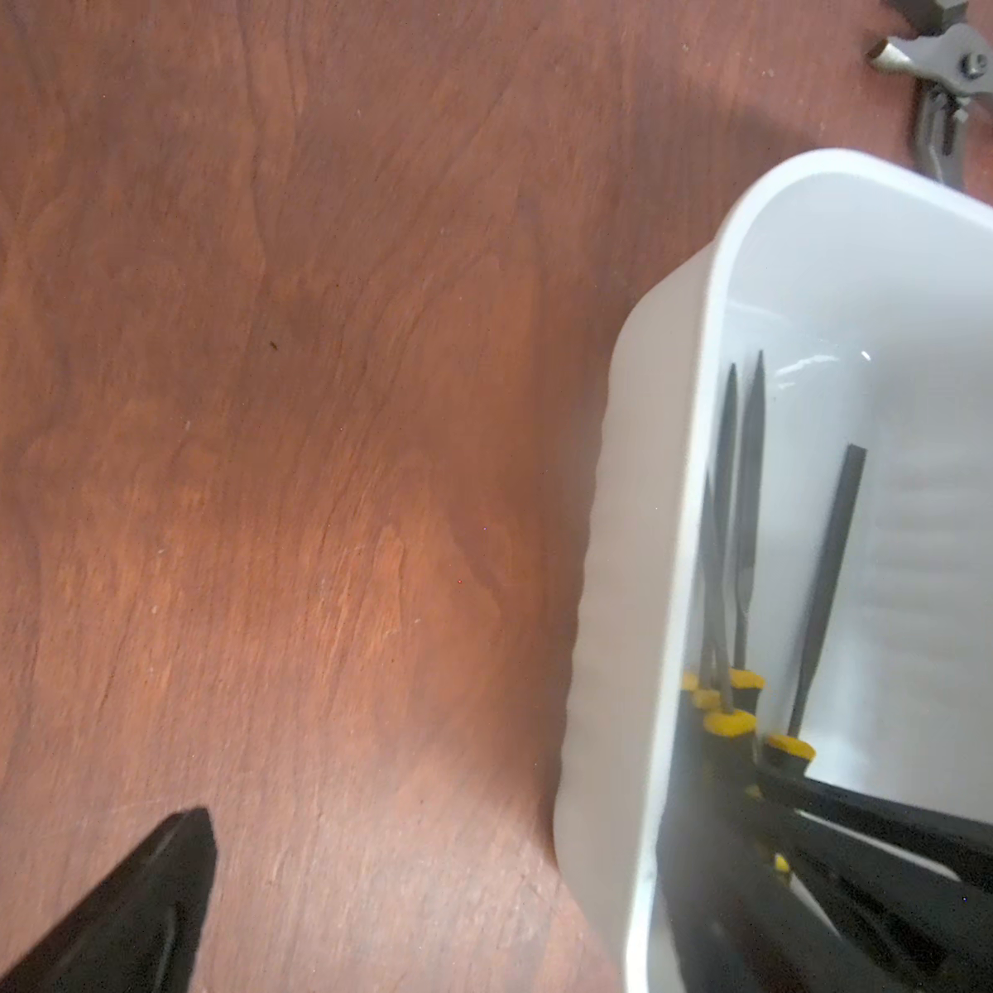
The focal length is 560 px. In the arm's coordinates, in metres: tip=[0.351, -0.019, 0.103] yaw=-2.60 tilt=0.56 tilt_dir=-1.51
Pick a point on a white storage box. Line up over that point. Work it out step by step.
White storage box: pixel (923, 319)
Where the gripper would land: (367, 670)
Gap right in the picture ≈ 0.216 m
Gap up in the picture ≈ 0.121 m
Picture right, in the arm's axes = (cos(yaw), sin(yaw)) = (cos(-2.60), sin(-2.60)) = (-0.857, -0.516)
Picture up, in the arm's axes = (-sin(yaw), cos(yaw)) = (0.516, -0.857)
Move = gap right * picture right + gap up * picture up = 0.216 * (-0.857, -0.516) + 0.121 * (0.516, -0.857) = (-0.123, -0.215) m
New position = tip + move = (0.351, -0.019) + (-0.123, -0.215) = (0.228, -0.234) m
Length of the move = sqrt((-0.123)^2 + (-0.215)^2) = 0.248 m
Lined up before moving (within 0.02 m)? 0.248 >= 0.02, so no
